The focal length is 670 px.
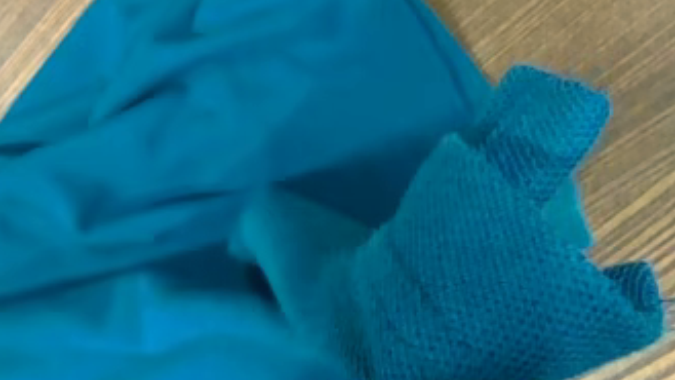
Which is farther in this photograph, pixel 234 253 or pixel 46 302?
pixel 46 302

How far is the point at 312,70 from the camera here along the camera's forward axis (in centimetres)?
30.3

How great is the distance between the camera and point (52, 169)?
14.24 inches

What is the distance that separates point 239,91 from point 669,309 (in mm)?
214

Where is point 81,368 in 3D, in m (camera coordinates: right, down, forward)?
(-0.137, 0.096, 0.381)

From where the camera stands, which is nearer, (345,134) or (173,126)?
(345,134)

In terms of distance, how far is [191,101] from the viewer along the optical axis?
1.083 ft

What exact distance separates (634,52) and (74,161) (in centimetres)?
27.7

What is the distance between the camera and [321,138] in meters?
0.307

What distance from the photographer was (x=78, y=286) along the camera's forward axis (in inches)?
14.63

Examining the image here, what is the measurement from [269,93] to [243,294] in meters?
0.098

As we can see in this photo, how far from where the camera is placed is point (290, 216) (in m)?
0.309

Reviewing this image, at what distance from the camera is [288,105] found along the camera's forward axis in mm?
310

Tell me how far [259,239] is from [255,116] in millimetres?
57

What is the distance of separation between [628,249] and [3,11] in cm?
35.8

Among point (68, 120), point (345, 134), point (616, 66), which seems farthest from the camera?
point (68, 120)

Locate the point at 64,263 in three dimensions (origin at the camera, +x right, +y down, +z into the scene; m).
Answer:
(-0.143, 0.039, 0.372)

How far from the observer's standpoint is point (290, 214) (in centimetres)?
31.0

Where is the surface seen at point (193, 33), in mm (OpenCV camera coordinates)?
(-69, -76, 327)

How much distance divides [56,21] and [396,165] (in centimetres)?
21.5

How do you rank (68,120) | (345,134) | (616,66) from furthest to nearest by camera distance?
(68,120), (345,134), (616,66)

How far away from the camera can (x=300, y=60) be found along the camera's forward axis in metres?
0.305

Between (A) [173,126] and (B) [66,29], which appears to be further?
(B) [66,29]
